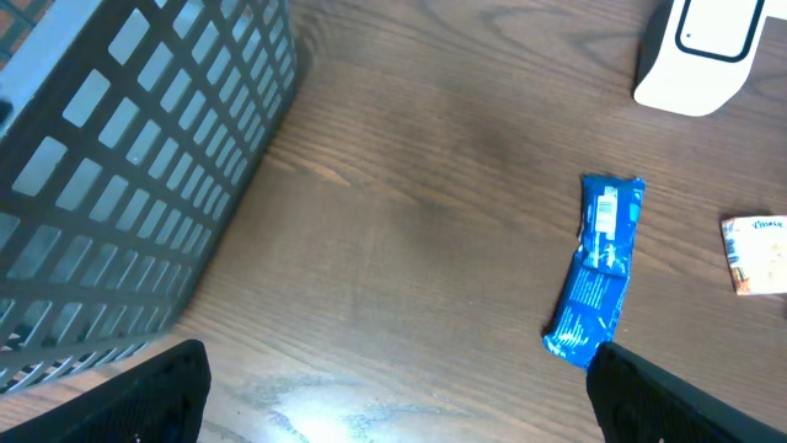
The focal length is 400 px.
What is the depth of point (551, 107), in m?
0.449
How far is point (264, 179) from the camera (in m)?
0.426
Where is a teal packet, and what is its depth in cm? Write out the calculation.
Pixel: (599, 275)
Edge pixels: (573, 364), (618, 178)
Size in pixels = √((618 − 573)² + (364 − 178)²) = 191 px
Real size ≈ 18.8 cm
Depth = focal length × real size / size in pixels = 400 × 18.8 / 191 = 39.4 cm
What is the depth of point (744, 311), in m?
0.389
